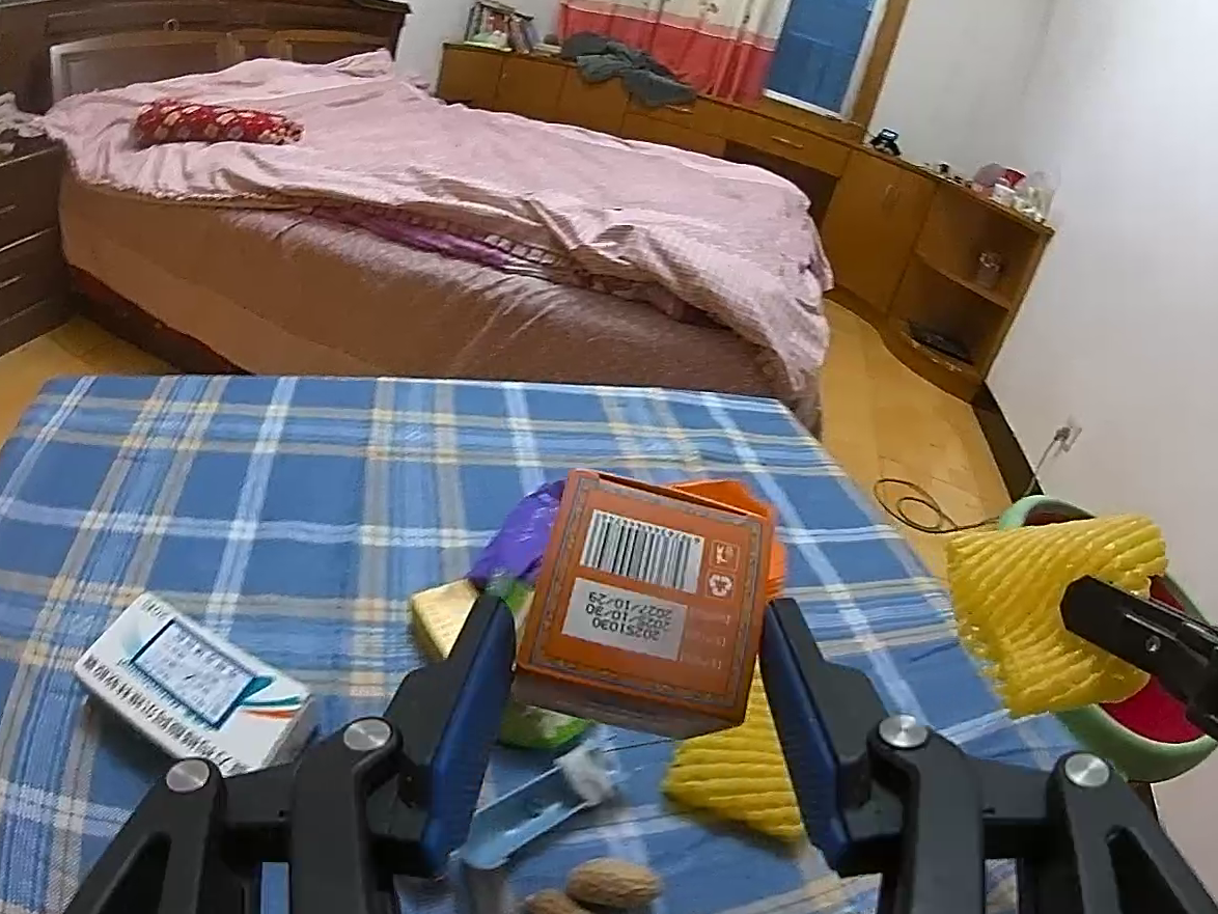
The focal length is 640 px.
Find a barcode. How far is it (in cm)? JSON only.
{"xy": [641, 551], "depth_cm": 11.6}
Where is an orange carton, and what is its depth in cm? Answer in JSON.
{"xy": [647, 607], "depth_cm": 11.3}
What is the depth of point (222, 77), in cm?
146.9
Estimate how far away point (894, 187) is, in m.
2.639
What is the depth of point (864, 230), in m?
2.804
